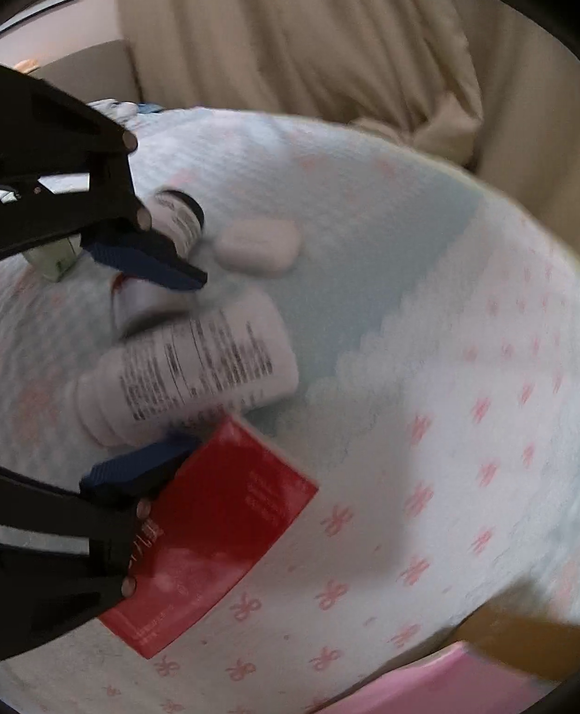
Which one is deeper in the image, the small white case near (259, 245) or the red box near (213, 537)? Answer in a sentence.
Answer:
My answer is the small white case.
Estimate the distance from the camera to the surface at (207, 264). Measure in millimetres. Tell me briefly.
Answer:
Maybe 183 millimetres.
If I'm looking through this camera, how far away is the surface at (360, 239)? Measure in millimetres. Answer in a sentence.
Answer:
It's roughly 196 millimetres from the lens.
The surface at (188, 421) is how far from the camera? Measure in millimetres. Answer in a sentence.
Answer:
The camera is 102 millimetres from the surface at (188, 421).
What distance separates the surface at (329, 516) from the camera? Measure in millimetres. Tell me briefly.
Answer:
Roughly 108 millimetres from the viewpoint.
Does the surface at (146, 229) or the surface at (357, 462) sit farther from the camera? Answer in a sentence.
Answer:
The surface at (357, 462) is further away.
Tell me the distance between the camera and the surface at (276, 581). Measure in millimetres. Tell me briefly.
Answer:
Estimated at 93 millimetres.
